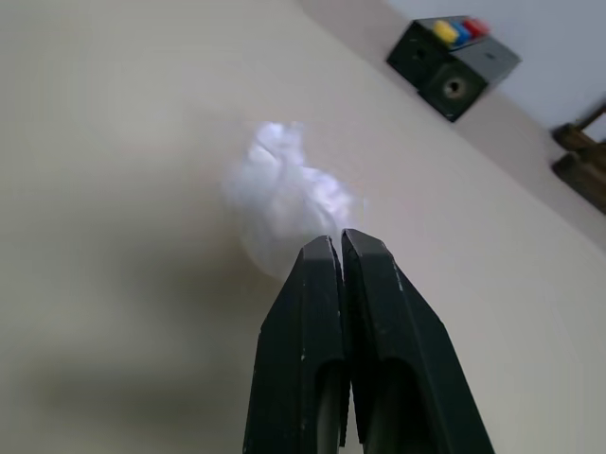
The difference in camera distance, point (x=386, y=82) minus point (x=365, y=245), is 212 mm.
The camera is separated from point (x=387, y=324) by 62 mm.
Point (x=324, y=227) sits 108 mm from the camera.
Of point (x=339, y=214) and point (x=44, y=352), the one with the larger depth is point (x=339, y=214).
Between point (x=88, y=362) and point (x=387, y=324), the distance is 72 mm.
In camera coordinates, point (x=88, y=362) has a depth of 88 mm.
